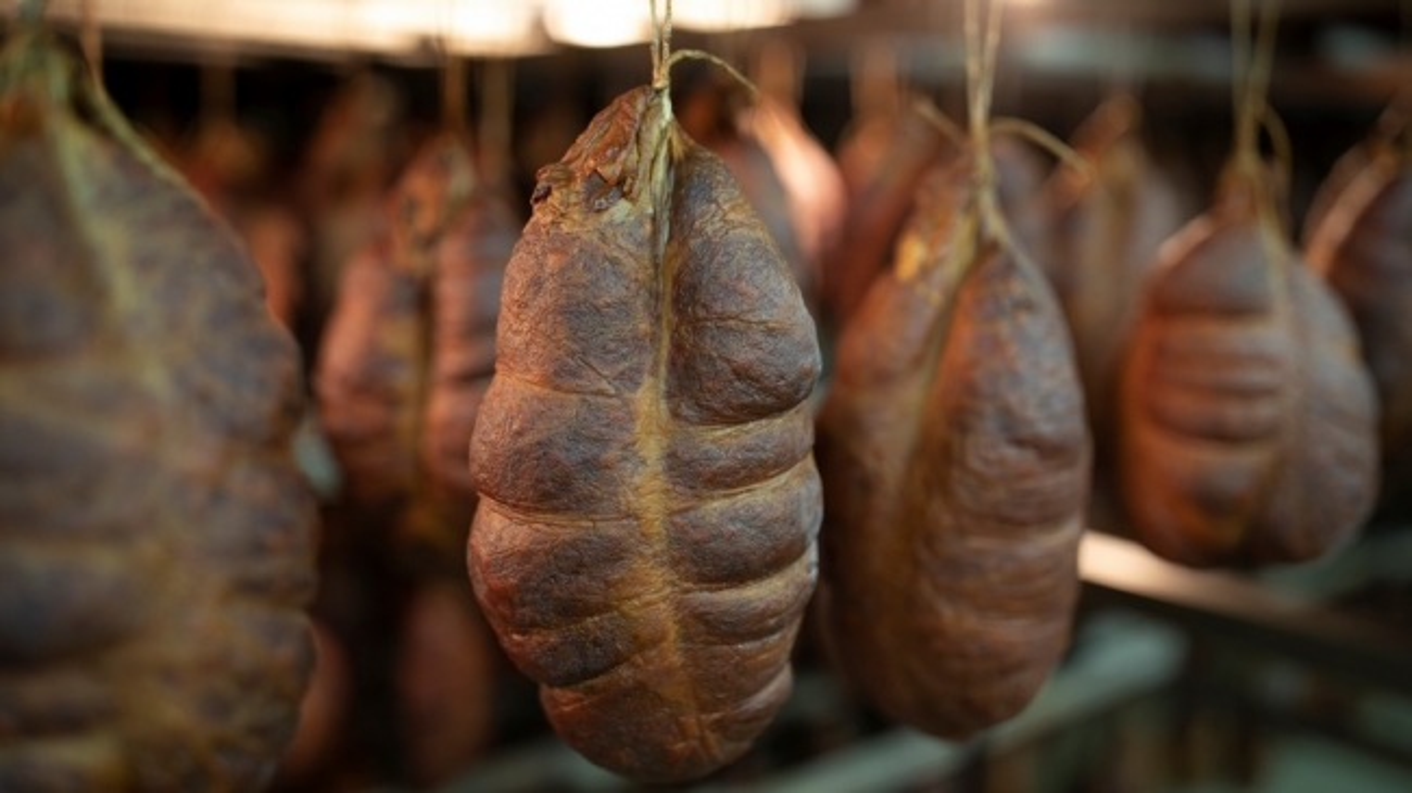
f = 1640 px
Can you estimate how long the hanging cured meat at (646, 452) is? about 25.0 cm
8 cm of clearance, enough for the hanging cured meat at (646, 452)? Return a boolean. false
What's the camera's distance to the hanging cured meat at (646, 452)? about 56.8 cm
